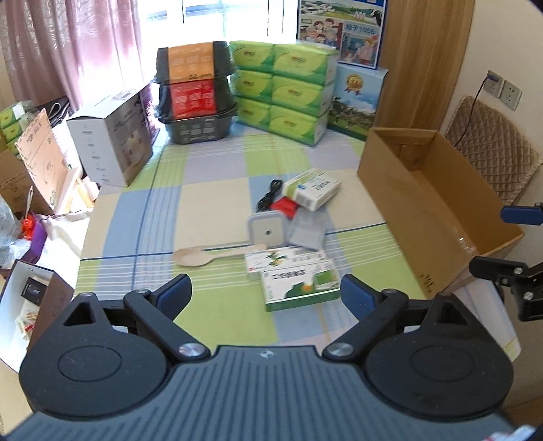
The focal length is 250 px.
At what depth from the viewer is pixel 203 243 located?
1.392ft

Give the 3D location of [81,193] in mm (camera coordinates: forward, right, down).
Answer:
(1163, -1058, -128)

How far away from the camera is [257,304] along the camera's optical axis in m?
0.36

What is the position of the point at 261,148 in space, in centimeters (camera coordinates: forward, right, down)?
(61.6, -1.3, -16.9)

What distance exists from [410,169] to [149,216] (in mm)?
623

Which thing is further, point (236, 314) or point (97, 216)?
point (97, 216)

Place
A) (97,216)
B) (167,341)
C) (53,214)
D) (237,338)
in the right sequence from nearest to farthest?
(167,341), (237,338), (97,216), (53,214)

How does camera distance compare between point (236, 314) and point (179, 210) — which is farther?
point (179, 210)

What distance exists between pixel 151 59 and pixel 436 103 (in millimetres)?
1472

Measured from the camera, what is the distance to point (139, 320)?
7.3cm

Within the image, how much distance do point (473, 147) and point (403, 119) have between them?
30.7 centimetres

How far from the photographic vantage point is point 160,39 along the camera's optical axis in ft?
3.76

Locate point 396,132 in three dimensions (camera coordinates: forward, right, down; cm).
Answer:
(47.3, 28.0, -17.9)

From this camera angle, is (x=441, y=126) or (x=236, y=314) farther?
(x=441, y=126)

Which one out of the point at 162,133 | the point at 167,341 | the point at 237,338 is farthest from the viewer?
the point at 162,133

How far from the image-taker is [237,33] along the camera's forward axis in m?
1.33

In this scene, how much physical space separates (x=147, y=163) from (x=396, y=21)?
83.9 centimetres

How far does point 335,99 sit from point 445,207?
1.313 ft

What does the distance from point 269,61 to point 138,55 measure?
103.7cm

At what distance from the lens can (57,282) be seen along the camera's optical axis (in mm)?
512

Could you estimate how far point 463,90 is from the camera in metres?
0.70

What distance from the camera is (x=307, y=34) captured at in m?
0.51

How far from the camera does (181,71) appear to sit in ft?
1.55
